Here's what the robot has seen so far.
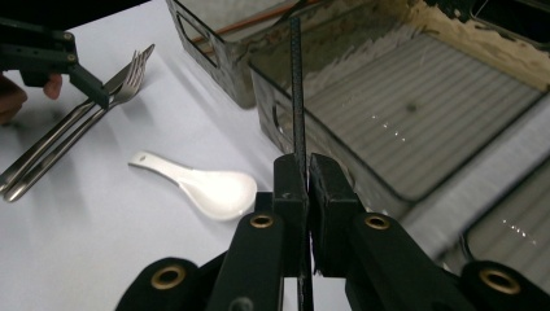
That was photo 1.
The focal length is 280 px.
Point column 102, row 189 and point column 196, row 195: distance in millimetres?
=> It comes to 93 mm.
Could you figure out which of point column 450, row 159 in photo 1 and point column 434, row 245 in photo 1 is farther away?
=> Point column 450, row 159 in photo 1 is farther.
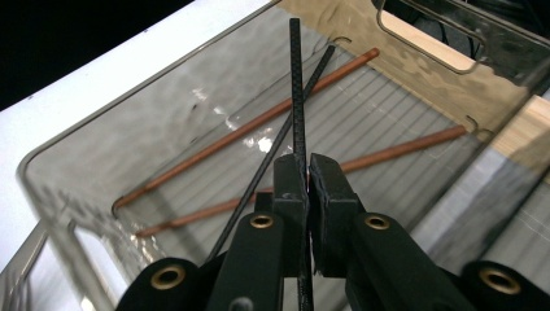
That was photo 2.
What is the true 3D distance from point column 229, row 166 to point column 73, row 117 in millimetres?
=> My estimate is 158 mm.
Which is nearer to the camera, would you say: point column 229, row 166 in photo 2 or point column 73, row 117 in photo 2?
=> Point column 229, row 166 in photo 2, it seems.
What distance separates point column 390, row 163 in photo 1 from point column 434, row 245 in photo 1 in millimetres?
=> I get 71 mm.
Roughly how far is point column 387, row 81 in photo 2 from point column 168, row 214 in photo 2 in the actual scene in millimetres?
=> Roughly 208 mm.
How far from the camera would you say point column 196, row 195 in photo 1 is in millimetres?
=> 222 mm, roughly.
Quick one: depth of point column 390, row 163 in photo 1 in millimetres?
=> Roughly 237 mm from the viewpoint.
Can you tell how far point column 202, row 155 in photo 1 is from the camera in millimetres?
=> Maybe 259 mm.
